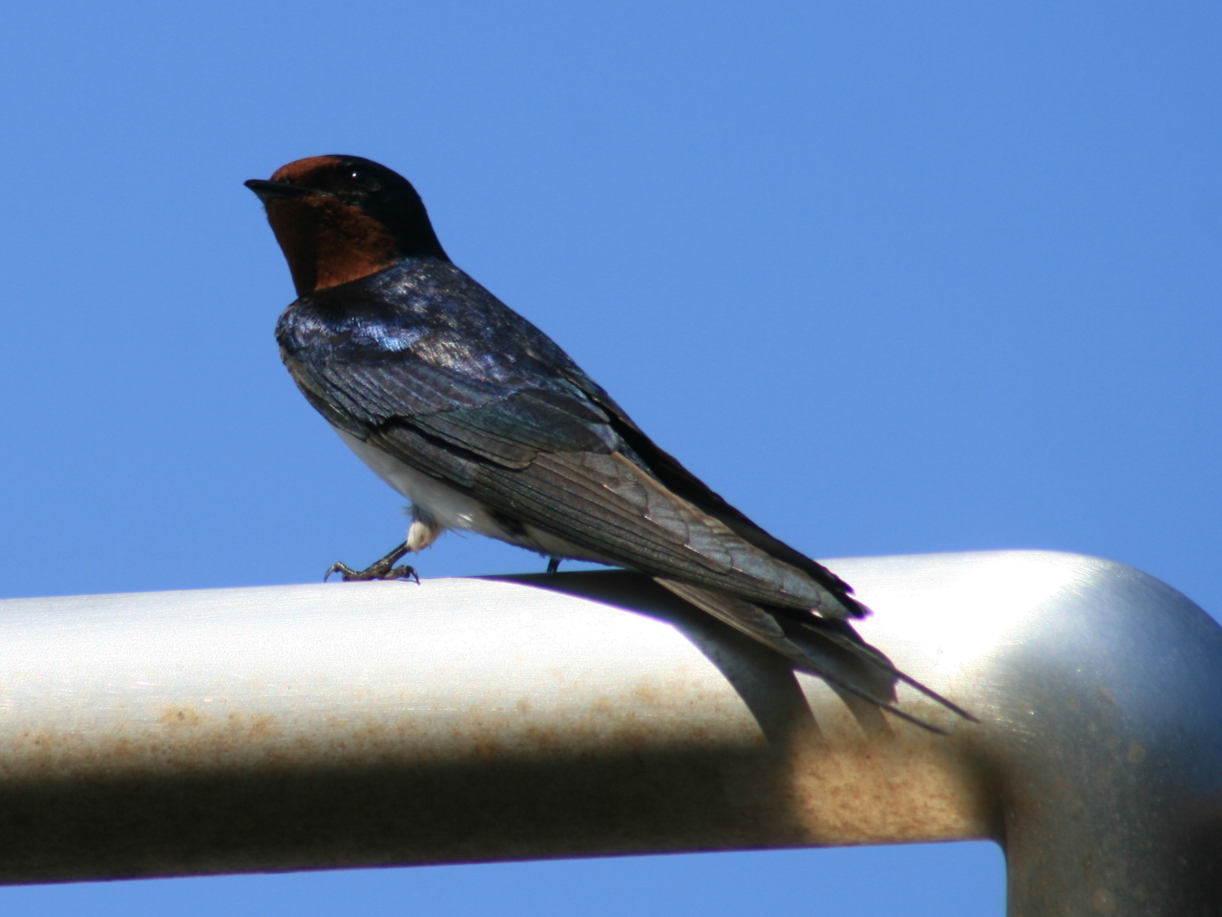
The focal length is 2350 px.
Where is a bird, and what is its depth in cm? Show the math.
Pixel: (519, 428)
Edges: (245, 183), (930, 726)
Span in pixels = sqrt((930 - 245)^2 + (726 - 183)^2) = 874 px
Real span: about 16.0 cm
Distance from the camera = focal length * real span / span in pixels = 2350 * 16.0 / 874 = 43.0 cm
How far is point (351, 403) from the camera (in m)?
0.456
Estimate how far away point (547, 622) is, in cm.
26.6
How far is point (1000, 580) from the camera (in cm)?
25.7
